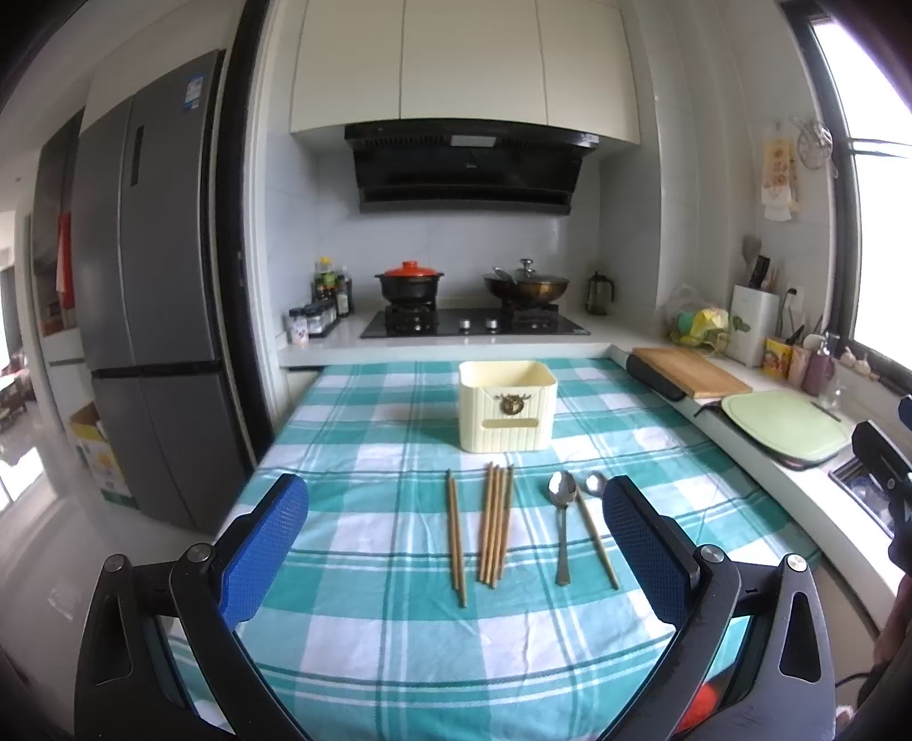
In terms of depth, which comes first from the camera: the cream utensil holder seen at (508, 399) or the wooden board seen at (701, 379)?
the cream utensil holder
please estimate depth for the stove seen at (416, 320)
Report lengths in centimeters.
121.0cm
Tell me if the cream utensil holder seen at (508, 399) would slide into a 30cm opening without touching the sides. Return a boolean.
true
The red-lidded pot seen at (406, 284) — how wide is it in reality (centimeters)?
20.2cm
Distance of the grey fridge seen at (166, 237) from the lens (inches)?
29.6in
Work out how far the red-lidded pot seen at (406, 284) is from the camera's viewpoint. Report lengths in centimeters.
116.8cm
